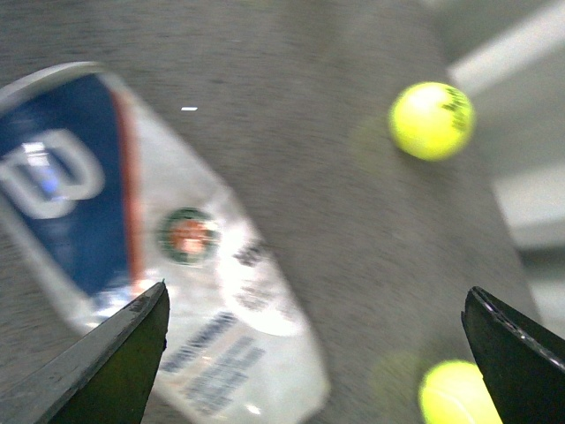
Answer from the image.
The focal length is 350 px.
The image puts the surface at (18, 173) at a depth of 0.150 m.
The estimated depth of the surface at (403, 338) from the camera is 0.304 m.
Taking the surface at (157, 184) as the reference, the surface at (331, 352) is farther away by 0.087 m.
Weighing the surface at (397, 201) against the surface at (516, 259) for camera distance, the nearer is the surface at (397, 201).
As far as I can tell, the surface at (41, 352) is 0.187 m from the camera.
